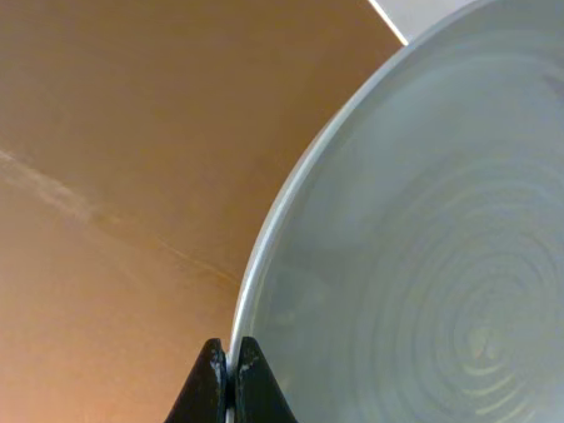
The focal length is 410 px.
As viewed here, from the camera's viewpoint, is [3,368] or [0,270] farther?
[3,368]

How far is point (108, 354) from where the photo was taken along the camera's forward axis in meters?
0.560

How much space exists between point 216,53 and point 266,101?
8.7 cm

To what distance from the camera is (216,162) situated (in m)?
0.524

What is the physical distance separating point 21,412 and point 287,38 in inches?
24.76

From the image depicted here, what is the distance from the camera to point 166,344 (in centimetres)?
59.1

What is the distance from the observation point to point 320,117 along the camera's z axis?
559 mm

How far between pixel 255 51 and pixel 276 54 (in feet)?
0.092

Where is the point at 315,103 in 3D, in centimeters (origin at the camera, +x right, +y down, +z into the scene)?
(4.3, -14.3, 54.9)

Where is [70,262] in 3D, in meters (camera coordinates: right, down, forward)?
(-0.273, 0.066, 0.496)

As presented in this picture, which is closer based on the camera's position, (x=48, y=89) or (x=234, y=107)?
(x=48, y=89)

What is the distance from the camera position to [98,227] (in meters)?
0.494

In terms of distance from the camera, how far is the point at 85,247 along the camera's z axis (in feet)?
1.631

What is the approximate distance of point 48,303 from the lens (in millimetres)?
502

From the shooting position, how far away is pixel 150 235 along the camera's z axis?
525mm

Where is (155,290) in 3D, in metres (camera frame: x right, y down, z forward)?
(-0.178, 0.112, 0.555)

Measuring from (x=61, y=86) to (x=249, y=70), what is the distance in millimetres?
219

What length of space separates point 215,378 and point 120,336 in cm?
55.4

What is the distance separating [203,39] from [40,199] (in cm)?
27.1

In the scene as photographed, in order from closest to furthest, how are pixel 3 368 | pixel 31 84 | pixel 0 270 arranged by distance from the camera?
pixel 31 84, pixel 0 270, pixel 3 368

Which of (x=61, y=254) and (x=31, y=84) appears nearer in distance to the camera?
(x=31, y=84)

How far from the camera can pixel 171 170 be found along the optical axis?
50.5 cm

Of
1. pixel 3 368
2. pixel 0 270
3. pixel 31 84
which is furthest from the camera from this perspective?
pixel 3 368
